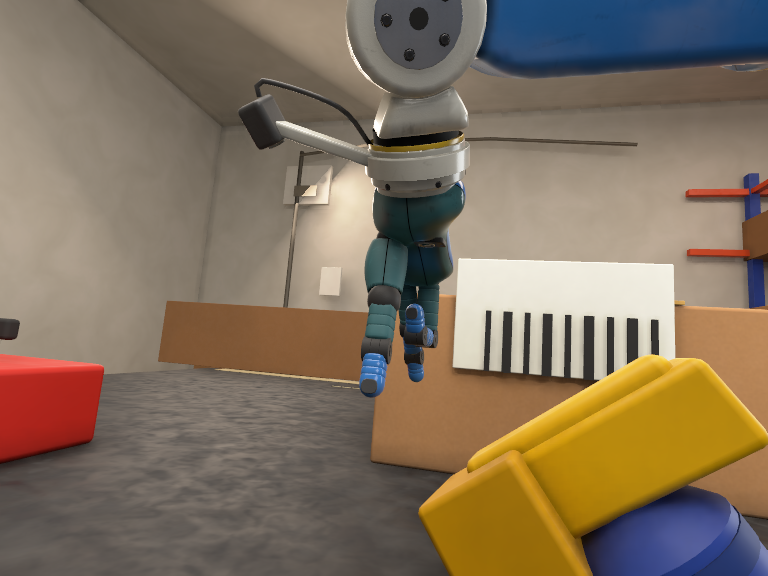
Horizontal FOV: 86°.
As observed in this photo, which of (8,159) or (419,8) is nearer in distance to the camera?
(419,8)

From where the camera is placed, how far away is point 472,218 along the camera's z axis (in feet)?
12.511

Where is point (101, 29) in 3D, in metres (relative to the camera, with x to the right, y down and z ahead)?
(-2.133, -1.952, 3.118)

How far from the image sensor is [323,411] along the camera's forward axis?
1.069 meters

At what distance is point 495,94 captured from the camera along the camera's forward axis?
363.7 centimetres

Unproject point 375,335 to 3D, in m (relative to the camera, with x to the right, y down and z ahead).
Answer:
(-0.005, 0.029, 0.256)

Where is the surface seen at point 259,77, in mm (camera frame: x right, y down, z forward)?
(-1101, -1862, 3651)

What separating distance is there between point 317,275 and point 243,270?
0.816 metres

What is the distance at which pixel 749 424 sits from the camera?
23.9cm

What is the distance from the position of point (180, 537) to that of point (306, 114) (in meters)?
4.355

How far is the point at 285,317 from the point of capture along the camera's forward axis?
209.2cm

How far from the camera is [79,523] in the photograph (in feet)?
1.249

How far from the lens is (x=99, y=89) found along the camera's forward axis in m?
3.123

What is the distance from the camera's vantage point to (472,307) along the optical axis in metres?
0.633

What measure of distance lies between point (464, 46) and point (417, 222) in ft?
0.317

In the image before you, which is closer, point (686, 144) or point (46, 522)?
point (46, 522)

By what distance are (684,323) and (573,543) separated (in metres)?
0.450

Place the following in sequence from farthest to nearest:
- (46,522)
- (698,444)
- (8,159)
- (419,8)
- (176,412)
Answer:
(8,159)
(176,412)
(46,522)
(698,444)
(419,8)

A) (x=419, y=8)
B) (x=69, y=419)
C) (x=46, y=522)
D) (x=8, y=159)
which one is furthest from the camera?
(x=8, y=159)

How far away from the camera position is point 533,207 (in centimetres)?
370.7

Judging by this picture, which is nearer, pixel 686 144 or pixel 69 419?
pixel 69 419

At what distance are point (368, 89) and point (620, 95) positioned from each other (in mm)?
2168

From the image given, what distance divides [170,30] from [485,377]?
374.8 centimetres
